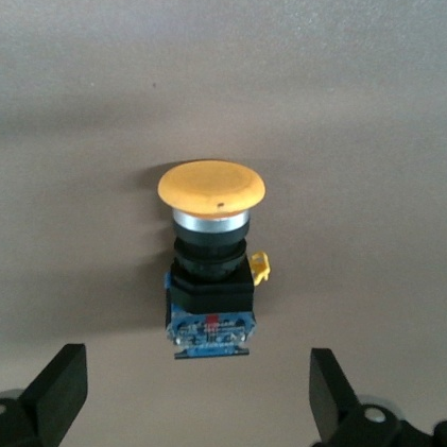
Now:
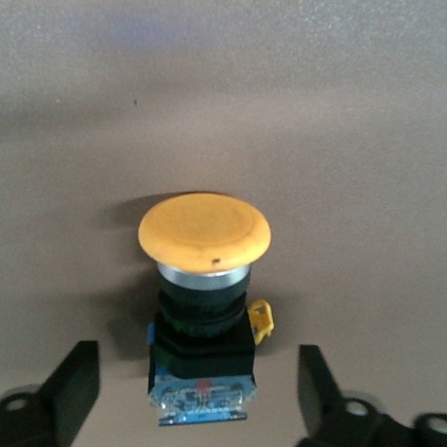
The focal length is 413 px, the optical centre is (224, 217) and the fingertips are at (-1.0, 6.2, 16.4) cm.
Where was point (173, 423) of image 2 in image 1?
[187, 356]
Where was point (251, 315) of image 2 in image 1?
[250, 262]
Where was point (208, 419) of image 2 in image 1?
[216, 354]
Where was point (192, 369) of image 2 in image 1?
[202, 305]
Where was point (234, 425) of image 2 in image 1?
[238, 359]
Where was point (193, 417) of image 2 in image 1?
[204, 351]
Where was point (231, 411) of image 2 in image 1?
[236, 346]
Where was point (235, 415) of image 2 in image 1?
[238, 350]
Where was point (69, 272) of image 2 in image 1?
[98, 232]
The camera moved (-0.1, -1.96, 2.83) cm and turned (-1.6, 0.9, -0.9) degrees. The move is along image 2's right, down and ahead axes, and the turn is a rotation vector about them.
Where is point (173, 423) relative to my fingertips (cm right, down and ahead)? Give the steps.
Match in image 1: (187, 356)
Lens distortion: small
Without the rotation = (187, 356) rotated by (1.6, -0.9, 0.9) degrees = (179, 343)
Disparity in y = 343 - 423 = -80 px
Pixels from centre = 343 - 217 = 126 px
Depth = (focal length × move down - pixels from centre × move ahead) / disparity = (413 × (-1.96) - 126 × 2.83) / (-80) = (-809.48 - 356.58) / (-80) = -1166.06 / (-80) = 14.6 cm
Right of the camera = (x - centre x) × depth / focal length = (173 - 224) × 14.6 / 413 = -1.8 cm
Down from the camera = (y - centre y) × depth / focal length = (423 - 217) × 14.6 / 413 = 7.3 cm
Offset = (right, down, depth) - fingertips = (-1.8, 7.3, 14.6) - (-1.0, 6.2, 16.4) = (-0.8, 1.1, -1.8) cm
If I closed now, would that point be between the fingertips? yes
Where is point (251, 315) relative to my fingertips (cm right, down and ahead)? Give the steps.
Match in image 1: (250, 262)
Lens distortion: small
Without the rotation = (250, 262) rotated by (1.6, -0.9, 0.9) degrees = (243, 251)
Disparity in y = 251 - 315 = -64 px
Pixels from centre = 251 - 217 = 34 px
Depth = (focal length × move down - pixels from centre × move ahead) / disparity = (413 × (-1.96) - 34 × 2.83) / (-64) = (-809.48 - 96.22) / (-64) = -905.7 / (-64) = 14.2 cm
Right of the camera = (x - centre x) × depth / focal length = (251 - 224) × 14.2 / 413 = 0.9 cm
Down from the camera = (y - centre y) × depth / focal length = (315 - 217) × 14.2 / 413 = 3.4 cm
Offset = (right, down, depth) - fingertips = (0.9, 3.4, 14.2) - (-1.0, 6.2, 16.4) = (1.9, -2.8, -2.2) cm
If I closed now, would that point be between the fingertips? no
